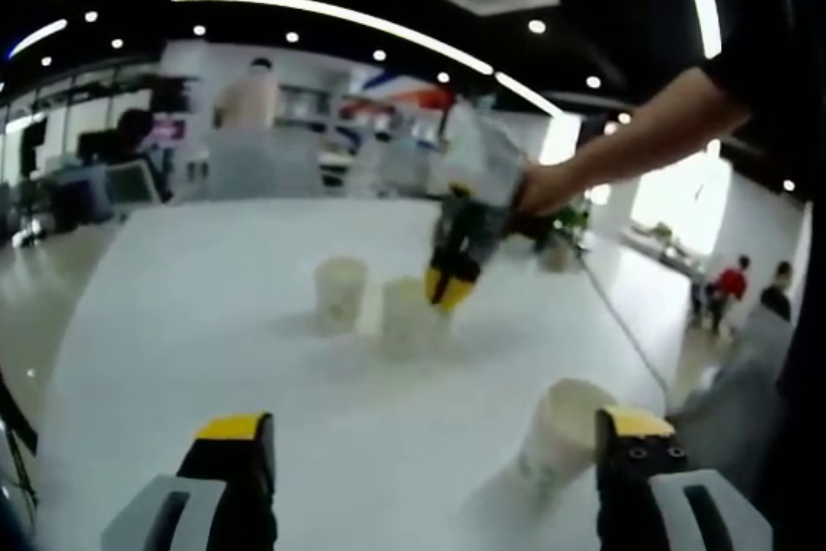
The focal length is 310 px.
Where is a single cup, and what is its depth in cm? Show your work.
Location: (341, 291)
Edge pixels: (341, 256), (341, 327)
Size in the image = 327 - 256 = 71 px
Actual size ≈ 9.5 cm
Depth = focal length · actual size / size in the image = 310 · 9.5 / 71 = 41.5 cm
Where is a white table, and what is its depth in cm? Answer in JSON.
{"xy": [223, 362], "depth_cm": 28.1}
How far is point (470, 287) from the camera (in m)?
0.332
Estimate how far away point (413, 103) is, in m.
5.235
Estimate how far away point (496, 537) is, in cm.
17.7
